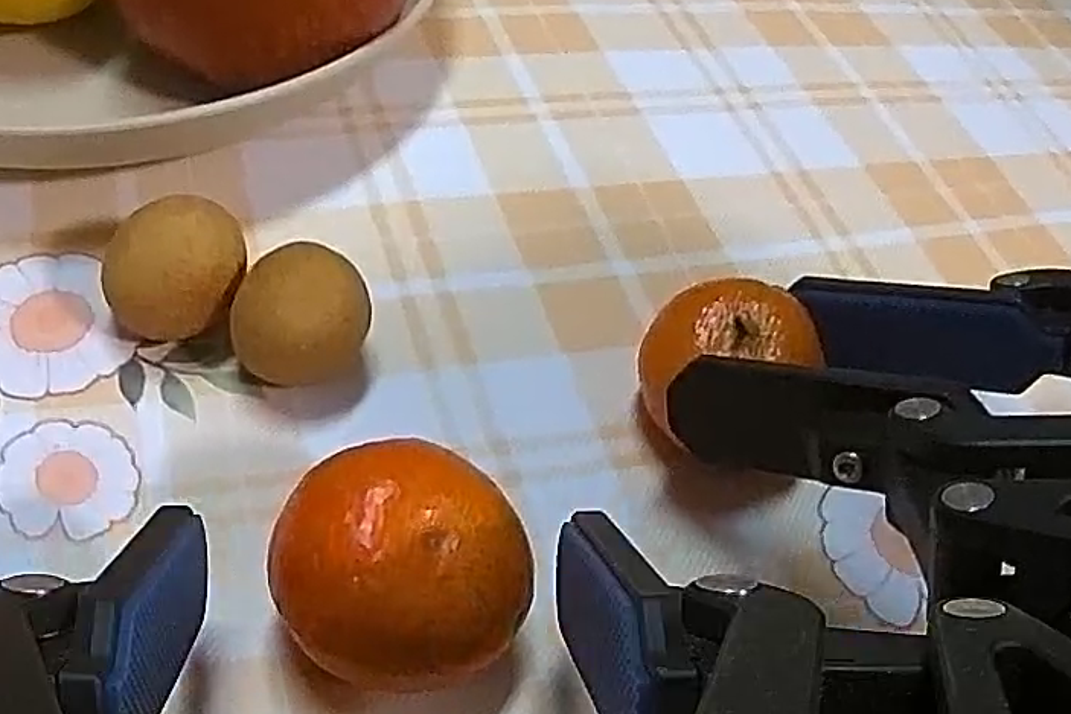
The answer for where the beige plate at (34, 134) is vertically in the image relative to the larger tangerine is up.
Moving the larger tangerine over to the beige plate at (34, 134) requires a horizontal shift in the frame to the left.
